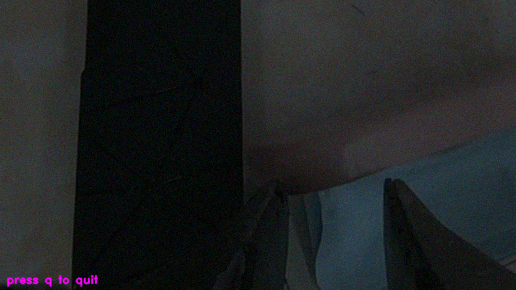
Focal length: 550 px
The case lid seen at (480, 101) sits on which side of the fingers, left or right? Right
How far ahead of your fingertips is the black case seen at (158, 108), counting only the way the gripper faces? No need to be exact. Approximately 37 mm
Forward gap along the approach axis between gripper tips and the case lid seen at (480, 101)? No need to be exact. Approximately 28 mm
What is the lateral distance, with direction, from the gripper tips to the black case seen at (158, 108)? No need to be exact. Left by 58 mm
